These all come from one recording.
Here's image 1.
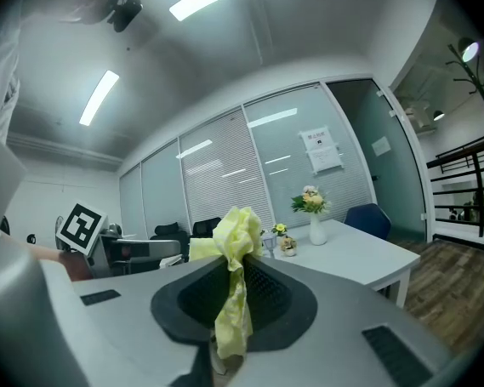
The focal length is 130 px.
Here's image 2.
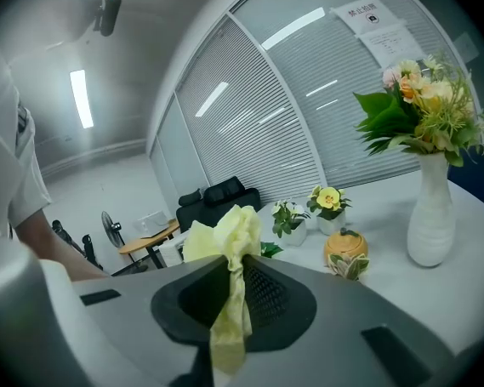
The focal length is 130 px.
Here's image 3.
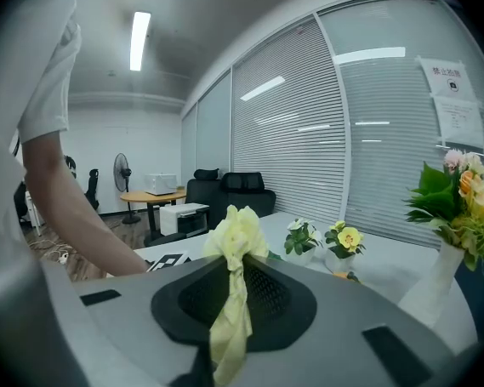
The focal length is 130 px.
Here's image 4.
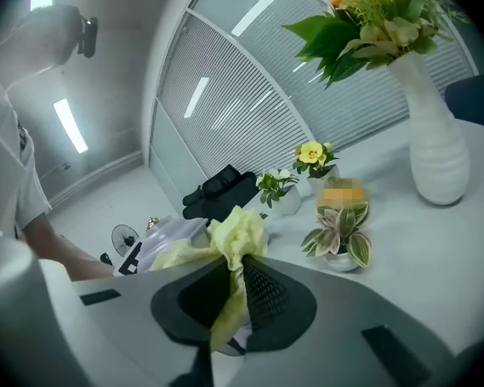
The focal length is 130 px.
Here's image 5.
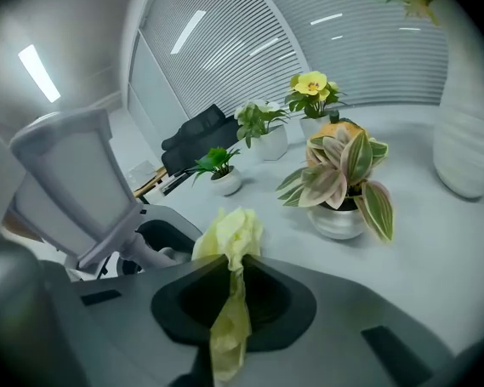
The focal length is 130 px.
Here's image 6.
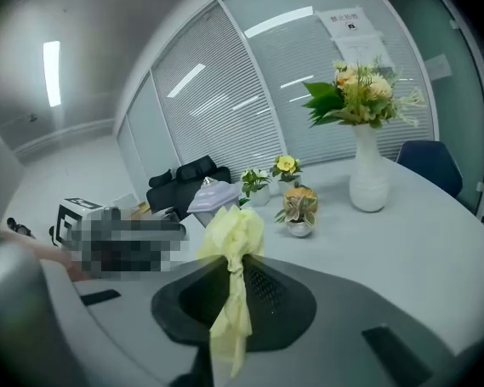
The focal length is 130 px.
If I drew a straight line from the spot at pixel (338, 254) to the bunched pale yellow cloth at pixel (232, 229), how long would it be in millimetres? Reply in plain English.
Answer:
221 millimetres or so.
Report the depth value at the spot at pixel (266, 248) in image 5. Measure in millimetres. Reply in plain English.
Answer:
Close to 132 millimetres.
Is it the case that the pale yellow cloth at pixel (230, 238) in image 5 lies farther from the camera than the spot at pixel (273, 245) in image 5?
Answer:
no
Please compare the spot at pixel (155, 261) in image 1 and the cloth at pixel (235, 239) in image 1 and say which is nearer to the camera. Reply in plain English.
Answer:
It's the cloth at pixel (235, 239) in image 1.
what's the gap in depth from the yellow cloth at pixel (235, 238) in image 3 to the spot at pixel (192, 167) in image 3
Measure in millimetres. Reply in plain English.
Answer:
Roughly 2286 millimetres farther from the camera.
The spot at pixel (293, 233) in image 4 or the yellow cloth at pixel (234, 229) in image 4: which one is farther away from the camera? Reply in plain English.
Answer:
The spot at pixel (293, 233) in image 4 is more distant.
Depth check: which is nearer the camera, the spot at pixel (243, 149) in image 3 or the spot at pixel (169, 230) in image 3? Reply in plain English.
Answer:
Going with the spot at pixel (169, 230) in image 3.
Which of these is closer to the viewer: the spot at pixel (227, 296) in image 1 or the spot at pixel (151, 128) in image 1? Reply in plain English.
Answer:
The spot at pixel (227, 296) in image 1 is the nearer one.
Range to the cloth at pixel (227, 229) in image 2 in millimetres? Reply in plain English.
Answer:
110 millimetres from the camera.
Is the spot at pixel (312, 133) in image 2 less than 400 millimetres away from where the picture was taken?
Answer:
no
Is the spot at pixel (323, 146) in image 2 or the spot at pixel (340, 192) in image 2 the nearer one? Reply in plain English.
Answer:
That's the spot at pixel (340, 192) in image 2.
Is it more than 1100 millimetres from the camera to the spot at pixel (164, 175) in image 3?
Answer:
yes
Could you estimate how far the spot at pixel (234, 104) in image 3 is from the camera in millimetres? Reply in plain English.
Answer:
1282 millimetres.
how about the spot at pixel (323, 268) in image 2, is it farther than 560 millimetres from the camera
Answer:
no
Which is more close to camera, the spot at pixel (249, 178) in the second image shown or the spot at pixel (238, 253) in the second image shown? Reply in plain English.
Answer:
The spot at pixel (238, 253) in the second image shown is nearer.
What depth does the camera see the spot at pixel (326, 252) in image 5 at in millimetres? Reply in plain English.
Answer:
It's roughly 101 millimetres from the lens.
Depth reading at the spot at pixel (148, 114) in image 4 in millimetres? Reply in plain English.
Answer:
It's roughly 1604 millimetres from the lens.
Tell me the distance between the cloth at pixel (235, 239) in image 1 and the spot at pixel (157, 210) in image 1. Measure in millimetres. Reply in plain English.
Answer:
roughly 2326 millimetres
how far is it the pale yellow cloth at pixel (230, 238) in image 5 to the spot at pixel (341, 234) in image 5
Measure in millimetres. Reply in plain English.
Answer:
Around 90 millimetres.
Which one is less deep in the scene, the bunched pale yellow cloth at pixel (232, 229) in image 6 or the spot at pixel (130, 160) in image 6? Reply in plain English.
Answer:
That's the bunched pale yellow cloth at pixel (232, 229) in image 6.
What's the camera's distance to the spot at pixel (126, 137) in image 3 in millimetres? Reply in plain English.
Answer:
2219 millimetres from the camera.
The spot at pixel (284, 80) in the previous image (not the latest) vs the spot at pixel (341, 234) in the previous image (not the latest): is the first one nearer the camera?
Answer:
no
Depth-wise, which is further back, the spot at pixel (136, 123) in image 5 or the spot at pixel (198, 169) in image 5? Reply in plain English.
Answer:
That's the spot at pixel (136, 123) in image 5.
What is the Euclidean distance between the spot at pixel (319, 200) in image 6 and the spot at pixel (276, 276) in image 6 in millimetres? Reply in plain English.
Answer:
Roughly 399 millimetres.
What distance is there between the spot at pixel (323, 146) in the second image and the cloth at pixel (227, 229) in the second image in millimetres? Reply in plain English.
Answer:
Approximately 791 millimetres.
